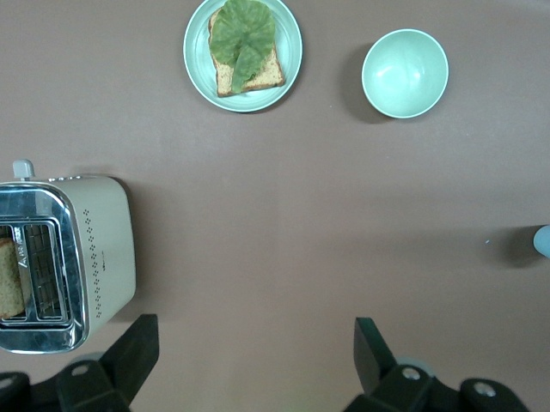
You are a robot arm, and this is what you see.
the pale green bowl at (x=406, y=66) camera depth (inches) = 21.9
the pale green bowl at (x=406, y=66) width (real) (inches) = 5.3
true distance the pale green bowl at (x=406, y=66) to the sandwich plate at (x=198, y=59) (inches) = 13.9
